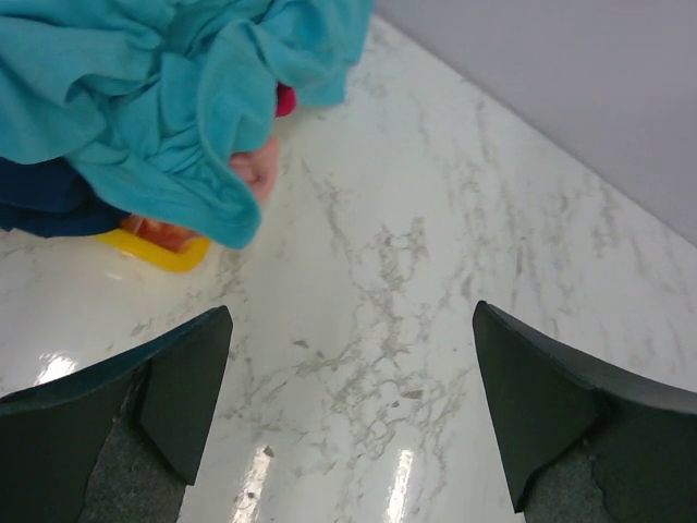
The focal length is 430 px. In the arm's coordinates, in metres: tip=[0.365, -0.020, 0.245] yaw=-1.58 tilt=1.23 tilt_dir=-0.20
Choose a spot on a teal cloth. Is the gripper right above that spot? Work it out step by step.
Teal cloth: at (136, 89)
Going straight down, the gripper lands at: (221, 361)
Gap right in the picture ≈ -0.085 m
Gap up in the picture ≈ 0.143 m
Picture right, in the arm's axes = (cos(yaw), sin(yaw)) = (cos(-1.58), sin(-1.58)) = (-0.009, -1.000)
Picture up, in the arm's axes = (-sin(yaw), cos(yaw)) = (1.000, -0.009)
Move = gap right × picture right + gap up × picture up = -0.085 × (-0.009, -1.000) + 0.143 × (1.000, -0.009) = (0.144, 0.084) m
New position = tip + move = (0.365, -0.020) + (0.144, 0.084) = (0.509, 0.064) m
Length of the move = √(0.144² + 0.084²) = 0.167 m
Lined up (within 0.02 m)? 0.167 ≥ 0.02, so no
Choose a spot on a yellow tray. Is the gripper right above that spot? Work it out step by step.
Yellow tray: at (178, 262)
Going straight down, the gripper lands at: (221, 361)
Gap right in the picture ≈ -0.047 m
Gap up in the picture ≈ 0.060 m
Picture right, in the arm's axes = (cos(yaw), sin(yaw)) = (cos(-1.58), sin(-1.58)) = (-0.009, -1.000)
Picture up, in the arm's axes = (-sin(yaw), cos(yaw)) = (1.000, -0.009)
Move = gap right × picture right + gap up × picture up = -0.047 × (-0.009, -1.000) + 0.060 × (1.000, -0.009) = (0.060, 0.046) m
New position = tip + move = (0.365, -0.020) + (0.060, 0.046) = (0.425, 0.026) m
Length of the move = √(0.060² + 0.046²) = 0.076 m
Lined up (within 0.02 m)? 0.076 ≥ 0.02, so no
